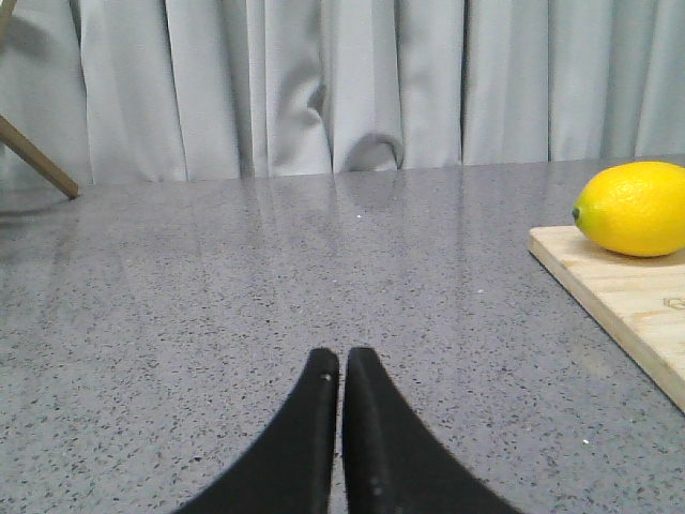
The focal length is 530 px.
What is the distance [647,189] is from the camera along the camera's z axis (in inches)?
13.25

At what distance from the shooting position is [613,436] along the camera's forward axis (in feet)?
0.764

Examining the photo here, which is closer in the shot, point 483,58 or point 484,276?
point 484,276

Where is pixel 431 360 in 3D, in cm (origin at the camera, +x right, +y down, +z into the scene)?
(4.9, 6.9, 29.3)

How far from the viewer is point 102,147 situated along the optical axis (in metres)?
0.700

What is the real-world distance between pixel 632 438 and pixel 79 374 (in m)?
0.281

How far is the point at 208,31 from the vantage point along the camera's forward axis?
0.660 metres

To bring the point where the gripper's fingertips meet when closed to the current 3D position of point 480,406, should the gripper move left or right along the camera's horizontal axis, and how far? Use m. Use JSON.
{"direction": "right", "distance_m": 0.066}

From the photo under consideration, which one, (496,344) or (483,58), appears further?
(483,58)

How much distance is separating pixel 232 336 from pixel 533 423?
0.178 m

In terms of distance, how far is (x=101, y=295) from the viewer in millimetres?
395

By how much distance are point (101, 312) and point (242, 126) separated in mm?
410

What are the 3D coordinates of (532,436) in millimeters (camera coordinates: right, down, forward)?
(84, 89, 235)

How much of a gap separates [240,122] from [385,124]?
7.81 inches

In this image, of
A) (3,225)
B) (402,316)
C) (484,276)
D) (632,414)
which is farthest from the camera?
(3,225)

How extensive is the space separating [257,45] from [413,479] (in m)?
0.675

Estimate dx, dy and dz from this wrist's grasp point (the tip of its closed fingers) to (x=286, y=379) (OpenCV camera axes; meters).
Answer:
(-0.030, 0.044, 0.167)

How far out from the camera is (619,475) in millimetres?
212

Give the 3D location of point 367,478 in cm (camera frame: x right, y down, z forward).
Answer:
(0.3, 3.3, 7.2)

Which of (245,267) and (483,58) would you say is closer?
(245,267)

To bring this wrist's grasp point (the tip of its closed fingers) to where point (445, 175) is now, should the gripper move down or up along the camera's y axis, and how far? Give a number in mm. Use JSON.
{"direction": "up", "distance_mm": 110}

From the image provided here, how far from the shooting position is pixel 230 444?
9.44 inches

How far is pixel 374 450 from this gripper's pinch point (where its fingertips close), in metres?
0.042

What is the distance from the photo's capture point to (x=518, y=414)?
249 mm

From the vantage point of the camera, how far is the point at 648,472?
212 millimetres

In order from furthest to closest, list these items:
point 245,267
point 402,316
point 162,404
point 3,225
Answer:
point 3,225 > point 245,267 > point 402,316 > point 162,404

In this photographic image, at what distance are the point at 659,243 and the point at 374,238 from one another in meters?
0.222
